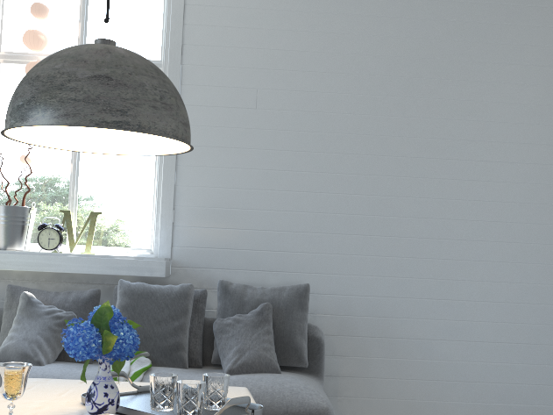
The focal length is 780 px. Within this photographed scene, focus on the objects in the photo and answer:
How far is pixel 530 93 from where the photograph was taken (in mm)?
5795

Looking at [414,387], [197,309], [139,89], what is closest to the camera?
[139,89]

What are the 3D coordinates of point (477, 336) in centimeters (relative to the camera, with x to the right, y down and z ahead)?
(148, 95, 566)

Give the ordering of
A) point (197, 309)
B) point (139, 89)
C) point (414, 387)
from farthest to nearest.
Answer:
point (414, 387) → point (197, 309) → point (139, 89)

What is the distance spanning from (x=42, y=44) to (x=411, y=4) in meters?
2.69

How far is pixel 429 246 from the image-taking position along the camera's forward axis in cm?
570

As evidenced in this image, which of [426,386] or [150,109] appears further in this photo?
[426,386]

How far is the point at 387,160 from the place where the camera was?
5736 mm

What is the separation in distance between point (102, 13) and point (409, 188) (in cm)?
261

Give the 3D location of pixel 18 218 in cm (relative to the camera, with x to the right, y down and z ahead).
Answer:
(-178, 7, 541)

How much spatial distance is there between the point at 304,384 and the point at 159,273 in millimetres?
1377

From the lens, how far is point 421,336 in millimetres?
5648

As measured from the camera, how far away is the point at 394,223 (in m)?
5.70

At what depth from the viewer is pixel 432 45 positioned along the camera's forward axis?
19.0ft

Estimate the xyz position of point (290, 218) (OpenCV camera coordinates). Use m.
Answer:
(0.10, 0.08, 5.69)

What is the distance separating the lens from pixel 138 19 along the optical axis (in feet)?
19.1

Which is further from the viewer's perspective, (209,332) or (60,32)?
(60,32)

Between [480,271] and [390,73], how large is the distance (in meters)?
1.61

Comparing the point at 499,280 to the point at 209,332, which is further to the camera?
the point at 499,280

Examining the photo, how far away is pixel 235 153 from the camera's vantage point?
18.7 ft

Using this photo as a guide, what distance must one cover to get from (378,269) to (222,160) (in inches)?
54.8

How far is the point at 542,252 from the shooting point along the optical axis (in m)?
5.71

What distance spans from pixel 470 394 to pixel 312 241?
161cm
